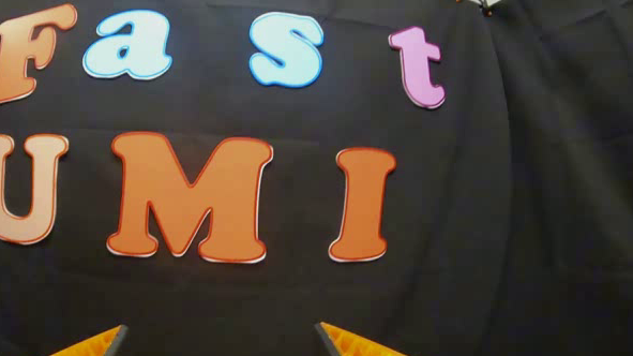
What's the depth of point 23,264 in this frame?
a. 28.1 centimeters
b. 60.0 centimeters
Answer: b
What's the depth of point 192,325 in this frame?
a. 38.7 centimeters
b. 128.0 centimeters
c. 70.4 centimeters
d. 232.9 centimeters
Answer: c
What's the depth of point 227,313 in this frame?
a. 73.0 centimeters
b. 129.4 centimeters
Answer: a
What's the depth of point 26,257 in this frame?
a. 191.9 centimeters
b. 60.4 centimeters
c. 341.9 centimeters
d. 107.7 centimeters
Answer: b
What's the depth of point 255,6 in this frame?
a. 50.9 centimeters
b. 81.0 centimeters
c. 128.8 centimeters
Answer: b
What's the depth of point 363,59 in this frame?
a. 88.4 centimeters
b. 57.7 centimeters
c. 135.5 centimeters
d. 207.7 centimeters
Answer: a
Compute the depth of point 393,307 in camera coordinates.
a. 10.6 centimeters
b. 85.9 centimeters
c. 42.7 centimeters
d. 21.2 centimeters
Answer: b
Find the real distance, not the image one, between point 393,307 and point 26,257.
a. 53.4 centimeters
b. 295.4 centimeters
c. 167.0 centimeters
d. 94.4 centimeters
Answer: d
